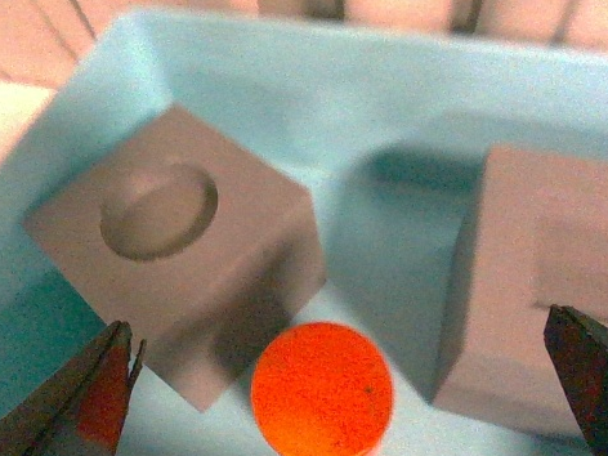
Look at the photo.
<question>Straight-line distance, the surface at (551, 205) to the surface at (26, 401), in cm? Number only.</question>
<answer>18.9</answer>
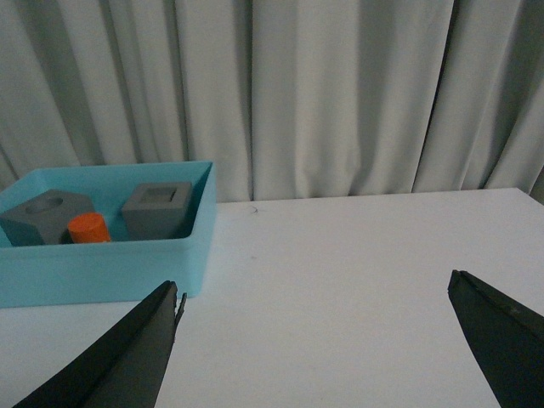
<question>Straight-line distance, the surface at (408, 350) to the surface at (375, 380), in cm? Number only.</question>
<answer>5.9</answer>
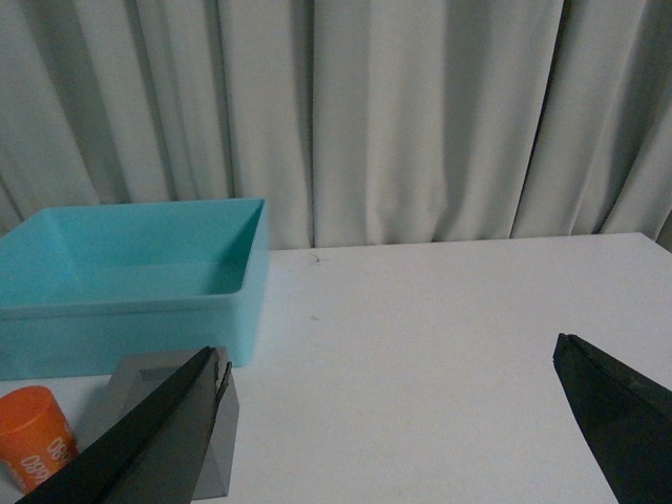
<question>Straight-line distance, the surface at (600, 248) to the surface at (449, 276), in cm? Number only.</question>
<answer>26.6</answer>
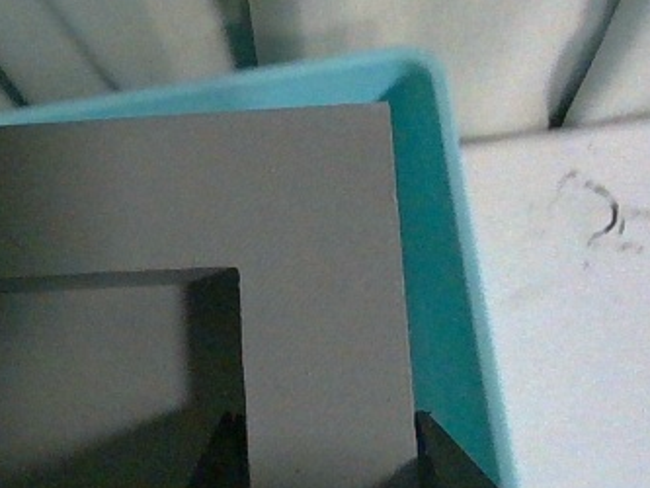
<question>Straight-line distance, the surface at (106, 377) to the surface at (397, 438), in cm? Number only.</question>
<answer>4.1</answer>
